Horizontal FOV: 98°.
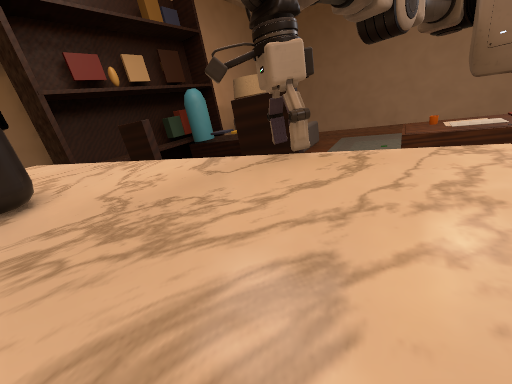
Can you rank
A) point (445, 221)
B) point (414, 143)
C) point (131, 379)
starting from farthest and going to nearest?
point (414, 143) → point (445, 221) → point (131, 379)

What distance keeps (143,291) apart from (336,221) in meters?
0.109

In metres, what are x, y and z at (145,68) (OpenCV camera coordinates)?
(-1.246, -1.392, 2.516)

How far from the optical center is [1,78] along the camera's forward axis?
6.194 feet

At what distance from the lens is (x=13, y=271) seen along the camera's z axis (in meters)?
0.147

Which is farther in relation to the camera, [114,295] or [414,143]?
[414,143]

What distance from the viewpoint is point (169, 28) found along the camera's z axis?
8.296 feet

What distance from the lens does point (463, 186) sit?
14.4 centimetres

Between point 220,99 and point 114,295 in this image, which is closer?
point 114,295

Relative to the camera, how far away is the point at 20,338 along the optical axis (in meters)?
0.093

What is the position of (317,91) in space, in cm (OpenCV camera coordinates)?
(164.8, -269.4, 598.2)

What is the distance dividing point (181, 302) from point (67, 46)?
288.6 centimetres

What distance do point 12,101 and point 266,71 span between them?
2769 mm

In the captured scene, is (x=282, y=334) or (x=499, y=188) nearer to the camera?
(x=282, y=334)

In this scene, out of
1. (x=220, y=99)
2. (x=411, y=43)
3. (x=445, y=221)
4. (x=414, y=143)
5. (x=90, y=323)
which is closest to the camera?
(x=90, y=323)

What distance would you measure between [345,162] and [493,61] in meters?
0.620

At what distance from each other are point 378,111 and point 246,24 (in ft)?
11.886

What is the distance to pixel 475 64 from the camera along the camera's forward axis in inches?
22.18

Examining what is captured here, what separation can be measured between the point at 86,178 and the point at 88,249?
1.155 feet

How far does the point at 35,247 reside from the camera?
176 millimetres

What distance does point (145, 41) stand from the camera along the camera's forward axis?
2606 millimetres

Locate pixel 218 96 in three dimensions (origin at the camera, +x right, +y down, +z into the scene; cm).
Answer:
(-68.4, -174.2, 407.0)

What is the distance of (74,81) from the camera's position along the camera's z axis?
2070 mm
